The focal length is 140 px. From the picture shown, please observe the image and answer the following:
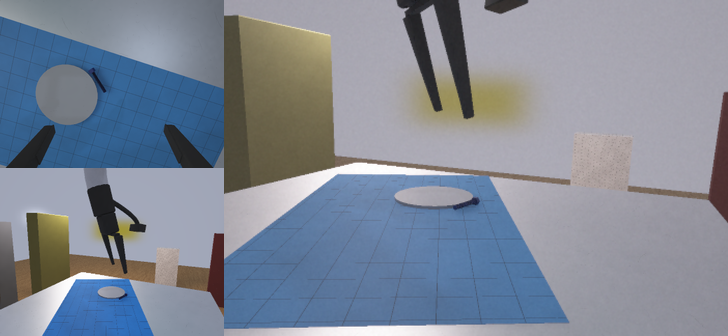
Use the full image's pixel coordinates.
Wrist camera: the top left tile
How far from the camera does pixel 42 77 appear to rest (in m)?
0.23

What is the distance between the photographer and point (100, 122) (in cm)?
24.4

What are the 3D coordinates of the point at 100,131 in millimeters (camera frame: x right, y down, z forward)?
(-21, 85, 247)

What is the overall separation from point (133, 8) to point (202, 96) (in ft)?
0.60

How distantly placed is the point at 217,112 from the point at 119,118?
0.17 meters

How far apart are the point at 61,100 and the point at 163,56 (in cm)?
18.4

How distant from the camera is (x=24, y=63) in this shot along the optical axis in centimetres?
22.8

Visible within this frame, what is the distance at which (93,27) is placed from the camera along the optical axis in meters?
0.22

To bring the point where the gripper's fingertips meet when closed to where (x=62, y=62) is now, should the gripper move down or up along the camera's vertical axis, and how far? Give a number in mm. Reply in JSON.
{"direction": "up", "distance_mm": 74}

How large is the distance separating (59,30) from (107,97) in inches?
5.25

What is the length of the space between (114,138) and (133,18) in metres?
0.20

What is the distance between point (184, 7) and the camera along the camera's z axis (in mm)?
216

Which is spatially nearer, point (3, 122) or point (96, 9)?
point (96, 9)

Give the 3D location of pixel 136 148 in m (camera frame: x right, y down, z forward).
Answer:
(0.045, 0.117, 0.251)

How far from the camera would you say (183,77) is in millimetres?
232

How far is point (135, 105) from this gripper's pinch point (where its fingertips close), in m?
0.12

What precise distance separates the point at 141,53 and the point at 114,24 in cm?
6.2

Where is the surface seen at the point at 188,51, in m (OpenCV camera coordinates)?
(0.124, -0.053, 0.226)

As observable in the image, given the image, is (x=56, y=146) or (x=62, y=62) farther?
(x=56, y=146)

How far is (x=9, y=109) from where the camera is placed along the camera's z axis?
0.24 m

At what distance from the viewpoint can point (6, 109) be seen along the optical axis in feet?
0.79

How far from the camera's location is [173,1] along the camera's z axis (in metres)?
0.21

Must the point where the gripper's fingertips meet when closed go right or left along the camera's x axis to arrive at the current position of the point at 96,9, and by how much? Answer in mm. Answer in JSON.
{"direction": "left", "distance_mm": 22}

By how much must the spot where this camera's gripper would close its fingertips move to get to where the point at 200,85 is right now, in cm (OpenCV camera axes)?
(15.0, -3.6, 11.1)
